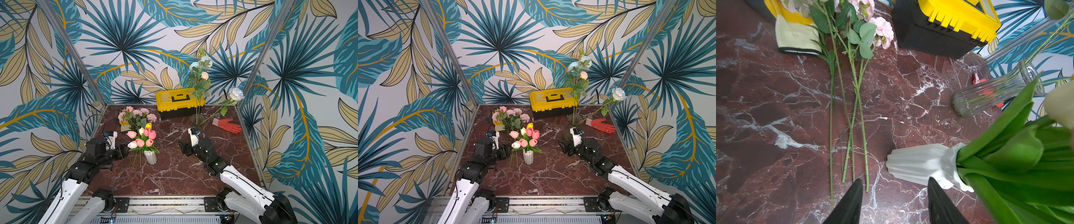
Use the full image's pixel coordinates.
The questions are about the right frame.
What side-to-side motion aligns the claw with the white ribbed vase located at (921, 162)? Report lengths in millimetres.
right: 40
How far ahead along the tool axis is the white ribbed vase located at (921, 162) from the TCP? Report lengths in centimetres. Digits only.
7.2
